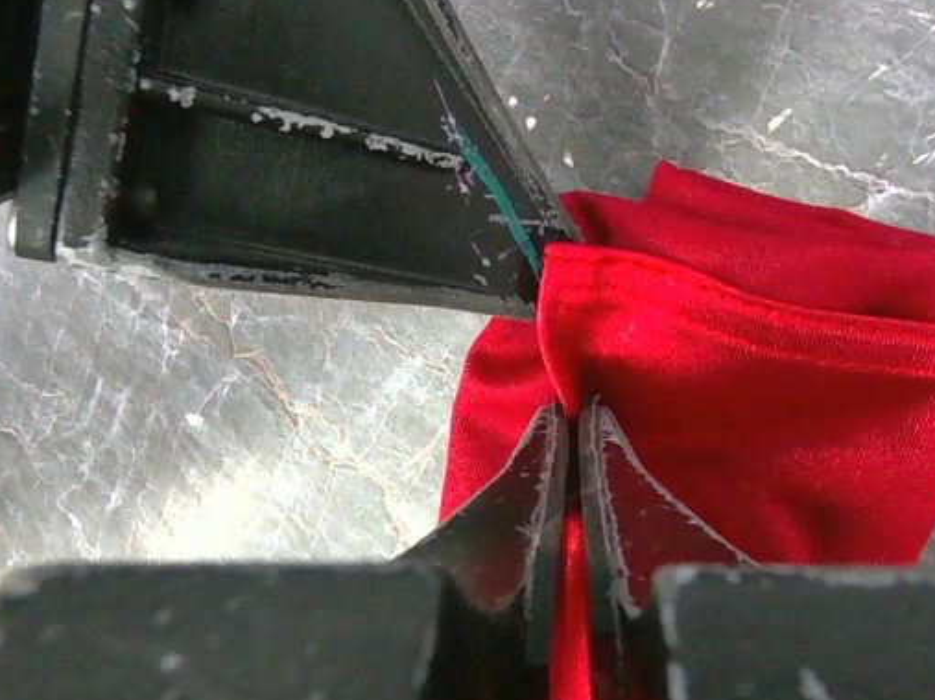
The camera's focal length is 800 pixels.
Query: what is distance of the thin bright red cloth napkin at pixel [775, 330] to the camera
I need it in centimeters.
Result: Approximately 14 cm.
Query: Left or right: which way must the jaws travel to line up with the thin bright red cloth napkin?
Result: Looks like right.
